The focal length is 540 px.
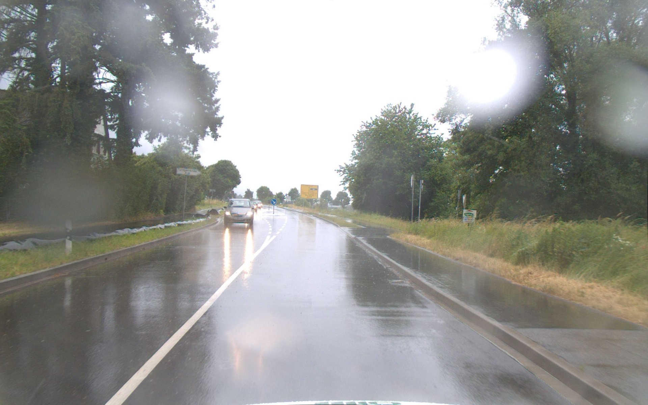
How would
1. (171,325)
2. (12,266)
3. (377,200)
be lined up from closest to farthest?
1. (171,325)
2. (12,266)
3. (377,200)

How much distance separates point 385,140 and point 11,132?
47.5 metres

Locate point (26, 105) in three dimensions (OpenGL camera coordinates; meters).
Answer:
(-12.05, 3.54, -21.69)

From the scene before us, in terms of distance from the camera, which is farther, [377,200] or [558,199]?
[377,200]

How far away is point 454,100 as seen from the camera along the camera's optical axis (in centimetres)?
3895

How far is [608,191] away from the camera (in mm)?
34938

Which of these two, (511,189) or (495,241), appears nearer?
(495,241)

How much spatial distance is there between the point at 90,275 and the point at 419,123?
59353 millimetres

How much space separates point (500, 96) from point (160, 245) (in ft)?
83.6

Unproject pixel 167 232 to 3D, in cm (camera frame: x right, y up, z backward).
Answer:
(-640, -127, -2158)

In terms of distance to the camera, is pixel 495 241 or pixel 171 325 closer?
pixel 171 325

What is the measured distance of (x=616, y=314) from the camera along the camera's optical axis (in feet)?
24.5

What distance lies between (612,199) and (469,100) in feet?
37.2

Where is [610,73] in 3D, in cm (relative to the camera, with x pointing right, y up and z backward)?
(1671, 712, -3236)

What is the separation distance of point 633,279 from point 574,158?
29.8m

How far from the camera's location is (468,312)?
7.74 metres

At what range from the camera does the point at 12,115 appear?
69.9 feet

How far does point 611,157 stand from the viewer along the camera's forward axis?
121ft

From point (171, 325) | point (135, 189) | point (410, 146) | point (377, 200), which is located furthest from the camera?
point (377, 200)

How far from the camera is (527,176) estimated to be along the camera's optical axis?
34578 mm

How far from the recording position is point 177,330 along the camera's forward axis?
250 inches

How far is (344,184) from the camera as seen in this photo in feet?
232

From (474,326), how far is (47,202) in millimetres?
23713
